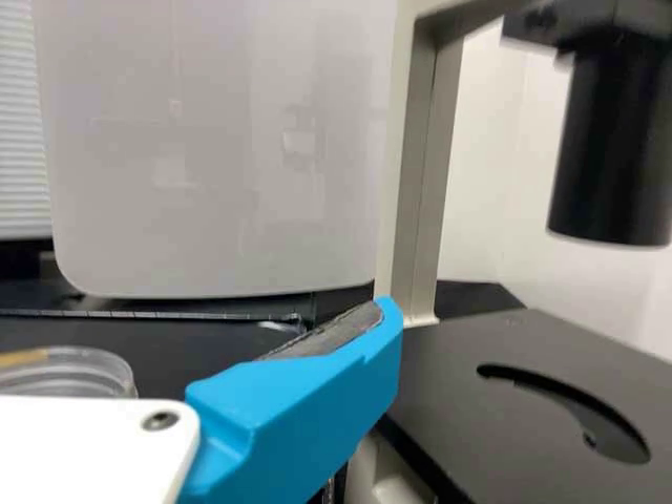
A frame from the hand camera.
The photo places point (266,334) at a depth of 325 millimeters.
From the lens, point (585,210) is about 178 millimeters away.
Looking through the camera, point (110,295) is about 368 millimeters away.
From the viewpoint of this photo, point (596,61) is 171 millimeters away.
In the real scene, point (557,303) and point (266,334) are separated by 528 millimeters, point to point.
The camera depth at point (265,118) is 366 millimeters.
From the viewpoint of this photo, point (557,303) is 691 millimeters away.
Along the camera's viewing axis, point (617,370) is 236 millimeters out.
